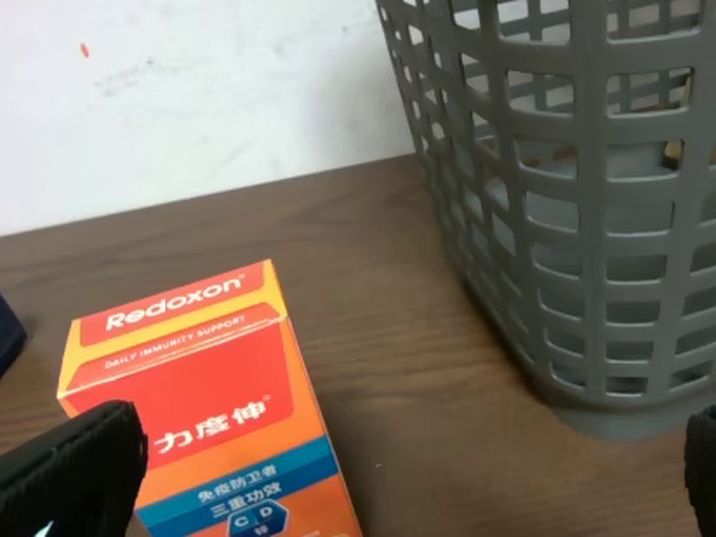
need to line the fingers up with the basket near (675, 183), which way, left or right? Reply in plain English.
Relative to the end effector, the basket near (675, 183) falls on the right.
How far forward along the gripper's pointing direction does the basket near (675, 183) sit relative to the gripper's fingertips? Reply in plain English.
Measured along the approach axis, the fingertips are short of the basket near (675, 183) by 9.7 cm.
